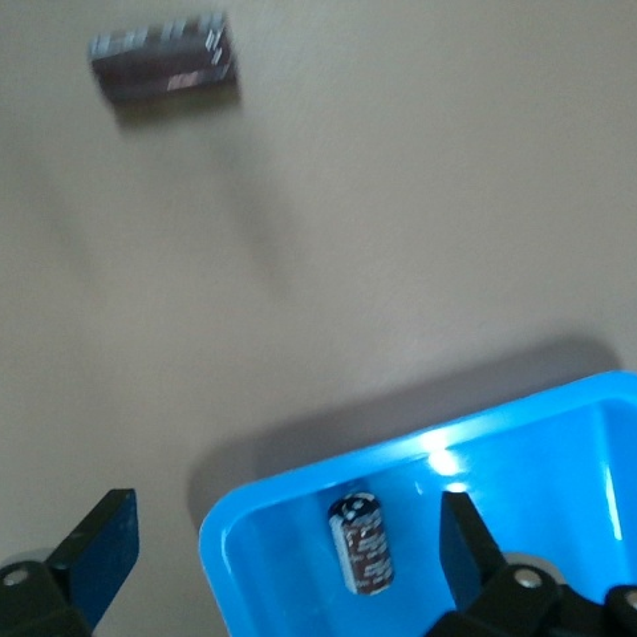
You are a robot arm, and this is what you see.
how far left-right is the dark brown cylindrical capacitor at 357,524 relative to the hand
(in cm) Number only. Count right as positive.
+3
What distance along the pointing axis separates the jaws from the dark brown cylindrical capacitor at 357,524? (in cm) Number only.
10
